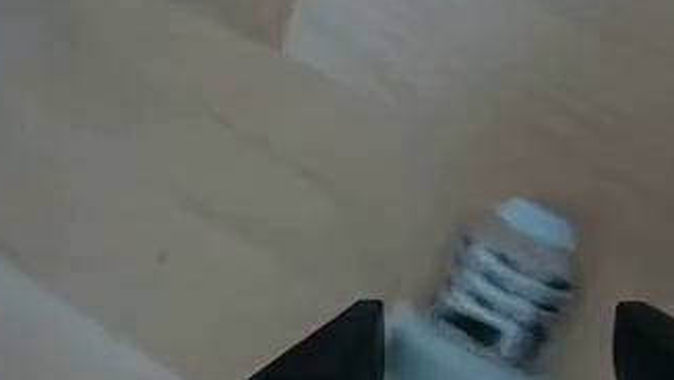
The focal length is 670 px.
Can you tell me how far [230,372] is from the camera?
0.526 ft

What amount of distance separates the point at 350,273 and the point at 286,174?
24mm

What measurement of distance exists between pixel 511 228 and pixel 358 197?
0.031 meters

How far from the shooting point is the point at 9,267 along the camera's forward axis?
0.614 ft

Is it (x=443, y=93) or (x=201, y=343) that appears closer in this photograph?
(x=443, y=93)

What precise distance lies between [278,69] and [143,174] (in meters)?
0.044

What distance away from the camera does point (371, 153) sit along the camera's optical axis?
0.129 meters

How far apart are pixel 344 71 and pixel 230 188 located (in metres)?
0.038

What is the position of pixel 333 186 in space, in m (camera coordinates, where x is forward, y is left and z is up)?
(0.135, 0.000, 0.001)

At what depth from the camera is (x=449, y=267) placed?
12.7 centimetres

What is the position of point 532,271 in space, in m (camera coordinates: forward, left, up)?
(0.115, -0.035, -0.015)

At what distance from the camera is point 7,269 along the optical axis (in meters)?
0.188

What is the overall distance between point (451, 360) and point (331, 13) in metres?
0.069

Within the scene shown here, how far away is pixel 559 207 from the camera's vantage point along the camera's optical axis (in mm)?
114

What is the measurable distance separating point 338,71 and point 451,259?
0.137 ft

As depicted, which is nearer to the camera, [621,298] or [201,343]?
[621,298]

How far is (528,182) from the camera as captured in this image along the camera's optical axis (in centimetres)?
11.6

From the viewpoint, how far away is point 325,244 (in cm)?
13.9

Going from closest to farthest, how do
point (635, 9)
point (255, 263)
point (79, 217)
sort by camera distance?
1. point (635, 9)
2. point (255, 263)
3. point (79, 217)

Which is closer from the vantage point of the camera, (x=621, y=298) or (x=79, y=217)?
(x=621, y=298)

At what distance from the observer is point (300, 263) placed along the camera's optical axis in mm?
143

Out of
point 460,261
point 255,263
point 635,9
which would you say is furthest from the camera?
point 255,263

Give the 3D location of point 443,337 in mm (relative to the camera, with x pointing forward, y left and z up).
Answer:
(125, -20, -28)
